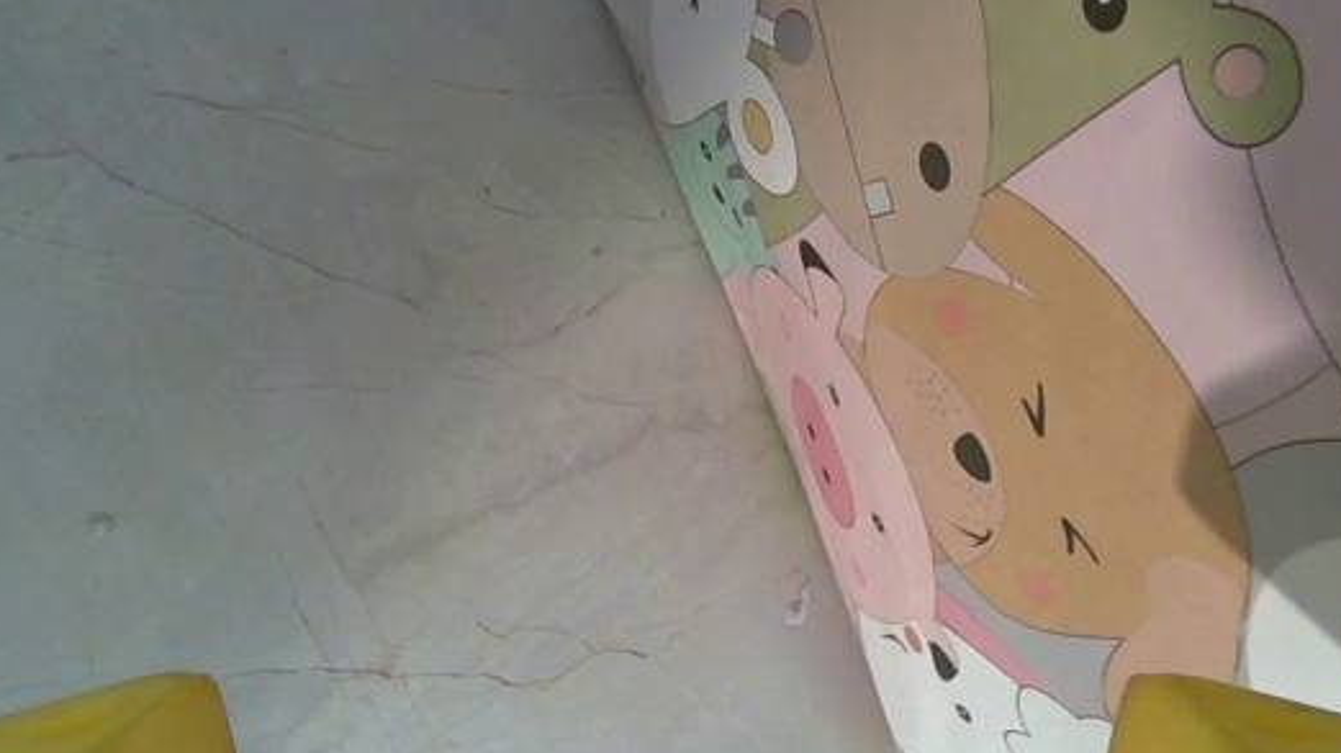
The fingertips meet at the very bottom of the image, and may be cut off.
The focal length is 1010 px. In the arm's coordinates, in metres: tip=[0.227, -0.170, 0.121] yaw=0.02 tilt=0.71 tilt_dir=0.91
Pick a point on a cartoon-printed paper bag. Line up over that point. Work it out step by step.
Cartoon-printed paper bag: pixel (1069, 57)
Spot straight below the gripper: (401, 583)
Gap right in the picture ~ 0.042 m
Gap up in the picture ~ 0.067 m
Picture right, in the arm's axes = (cos(yaw), sin(yaw)) = (cos(0.02), sin(0.02)) = (1.000, 0.020)
Picture up, in the arm's axes = (-sin(yaw), cos(yaw)) = (-0.020, 1.000)
Move = gap right * picture right + gap up * picture up = 0.042 * (1.000, 0.020) + 0.067 * (-0.020, 1.000) = (0.041, 0.068) m
Goal = tip + move = (0.227, -0.170) + (0.041, 0.068) = (0.268, -0.102) m
Distance to move = sqrt(0.041**2 + 0.068**2) = 0.079 m
Lined up to begin with (within 0.02 m)? 0.079 >= 0.02, so no
